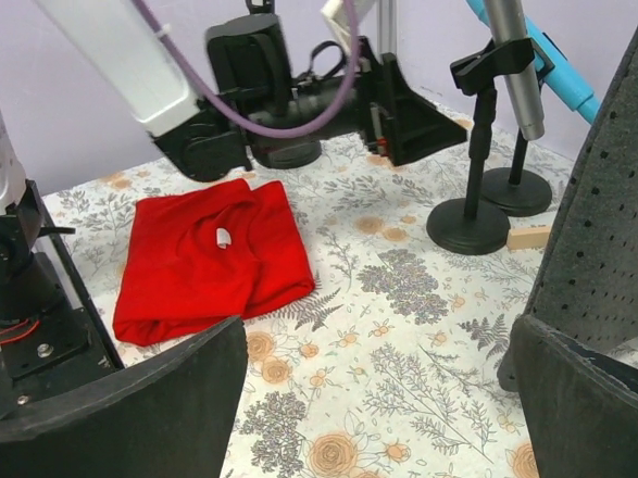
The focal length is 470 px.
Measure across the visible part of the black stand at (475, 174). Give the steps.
Physical span ~ 24.0 cm
Opposite edges: (464, 253), (494, 43)
Span in the image = sqrt((494 - 464)**2 + (253 - 43)**2) = 212 px
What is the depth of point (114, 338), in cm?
49.3
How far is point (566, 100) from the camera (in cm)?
55.3
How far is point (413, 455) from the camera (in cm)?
39.5
